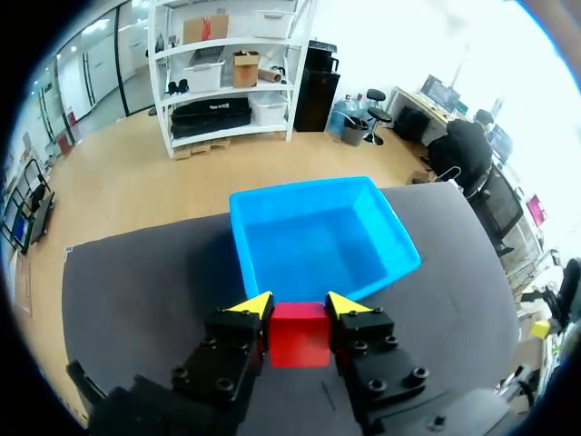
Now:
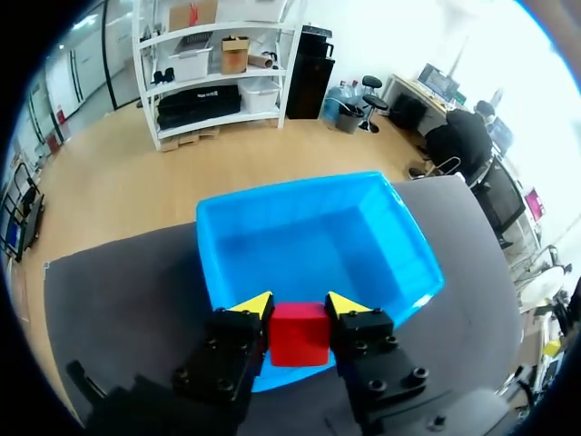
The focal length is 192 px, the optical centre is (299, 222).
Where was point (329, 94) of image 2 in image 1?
[335, 107]
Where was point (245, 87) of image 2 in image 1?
[255, 100]
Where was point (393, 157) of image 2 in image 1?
[397, 168]
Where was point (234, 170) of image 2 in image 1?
[244, 179]
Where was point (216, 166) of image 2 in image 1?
[227, 175]
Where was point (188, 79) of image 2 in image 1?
[201, 91]
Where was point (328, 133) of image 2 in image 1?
[334, 146]
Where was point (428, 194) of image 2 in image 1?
[419, 199]
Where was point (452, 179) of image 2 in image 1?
[445, 185]
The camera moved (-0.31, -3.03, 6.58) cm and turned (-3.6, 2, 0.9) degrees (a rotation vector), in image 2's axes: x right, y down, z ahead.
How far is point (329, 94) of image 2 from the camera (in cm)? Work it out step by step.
Match in image 1: (335, 107)
Lens distortion: too large to triangulate
Depth ≈ 160.0 cm
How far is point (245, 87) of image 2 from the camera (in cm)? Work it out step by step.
Match in image 1: (255, 100)
Lens distortion: too large to triangulate
Depth ≈ 122.4 cm
